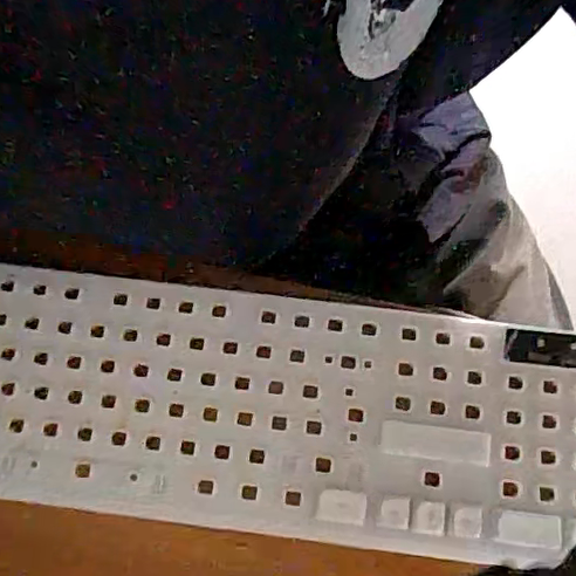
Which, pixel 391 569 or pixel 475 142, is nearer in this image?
pixel 391 569

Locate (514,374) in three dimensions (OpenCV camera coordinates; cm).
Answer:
(12.6, 4.8, 36.0)

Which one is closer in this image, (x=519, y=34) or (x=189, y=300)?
(x=519, y=34)

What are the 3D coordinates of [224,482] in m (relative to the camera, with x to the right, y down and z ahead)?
(-0.034, 0.105, 0.350)

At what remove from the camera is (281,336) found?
0.369 meters

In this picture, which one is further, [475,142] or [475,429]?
[475,142]

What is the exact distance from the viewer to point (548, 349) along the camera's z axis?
360mm

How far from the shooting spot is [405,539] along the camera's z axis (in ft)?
1.106

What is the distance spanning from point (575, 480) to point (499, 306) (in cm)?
20.3

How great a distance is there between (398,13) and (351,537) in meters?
0.251

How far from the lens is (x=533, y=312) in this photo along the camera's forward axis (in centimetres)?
53.8

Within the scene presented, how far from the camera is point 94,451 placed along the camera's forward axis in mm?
356

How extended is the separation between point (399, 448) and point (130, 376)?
15.3 centimetres

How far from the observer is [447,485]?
344 millimetres

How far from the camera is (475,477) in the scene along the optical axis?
1.133ft

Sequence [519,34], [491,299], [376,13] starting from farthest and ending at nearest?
[491,299] > [519,34] > [376,13]

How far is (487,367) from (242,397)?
0.448 feet

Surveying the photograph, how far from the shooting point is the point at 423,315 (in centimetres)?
37.2

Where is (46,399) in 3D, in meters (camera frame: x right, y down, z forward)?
(-0.133, 0.062, 0.364)

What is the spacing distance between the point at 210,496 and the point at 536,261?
0.355 meters

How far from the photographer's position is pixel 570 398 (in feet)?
1.170

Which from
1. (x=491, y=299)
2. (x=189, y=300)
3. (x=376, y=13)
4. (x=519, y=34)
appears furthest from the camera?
(x=491, y=299)

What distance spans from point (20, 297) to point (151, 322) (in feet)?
0.254
